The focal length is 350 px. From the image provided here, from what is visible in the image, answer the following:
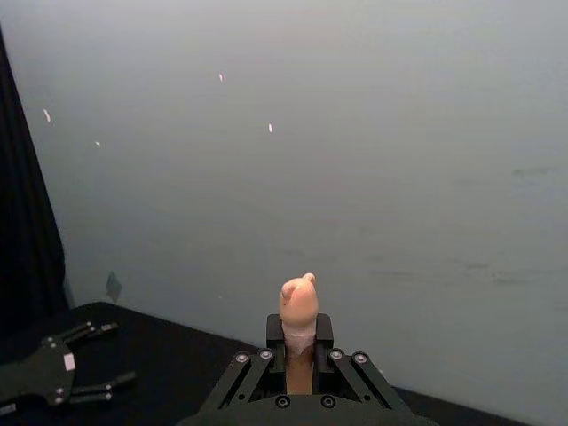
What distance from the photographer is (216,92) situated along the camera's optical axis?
0.535 m

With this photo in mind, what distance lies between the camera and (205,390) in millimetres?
502

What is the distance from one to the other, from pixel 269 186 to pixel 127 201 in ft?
1.154

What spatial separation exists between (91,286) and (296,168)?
26.11 inches

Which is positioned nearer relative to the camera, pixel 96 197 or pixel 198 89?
pixel 198 89

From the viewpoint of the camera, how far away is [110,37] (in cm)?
63.5

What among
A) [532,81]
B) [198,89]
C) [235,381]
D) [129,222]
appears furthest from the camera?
[129,222]

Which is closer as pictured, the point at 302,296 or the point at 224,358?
the point at 302,296

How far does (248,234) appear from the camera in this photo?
1.839 feet

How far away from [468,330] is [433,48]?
32.6 cm

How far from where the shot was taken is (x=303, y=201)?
49.6cm

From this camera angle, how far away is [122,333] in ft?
2.244

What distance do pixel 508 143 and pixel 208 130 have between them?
1.344 ft

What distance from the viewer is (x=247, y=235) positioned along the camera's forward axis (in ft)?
1.847

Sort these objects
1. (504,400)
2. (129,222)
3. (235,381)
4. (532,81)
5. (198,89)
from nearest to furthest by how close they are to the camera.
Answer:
1. (235,381)
2. (532,81)
3. (504,400)
4. (198,89)
5. (129,222)

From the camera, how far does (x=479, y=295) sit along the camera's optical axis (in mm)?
400

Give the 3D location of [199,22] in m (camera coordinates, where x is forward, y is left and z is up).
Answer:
(0.525, 0.125, 0.289)

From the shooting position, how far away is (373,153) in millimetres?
429

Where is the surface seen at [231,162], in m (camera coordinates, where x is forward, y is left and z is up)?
(0.549, 0.079, 0.079)

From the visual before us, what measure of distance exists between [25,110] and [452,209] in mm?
966

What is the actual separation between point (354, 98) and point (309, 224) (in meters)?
0.180

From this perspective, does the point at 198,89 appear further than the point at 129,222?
No

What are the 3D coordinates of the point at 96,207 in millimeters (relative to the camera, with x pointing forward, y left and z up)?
(775, 414, 14)
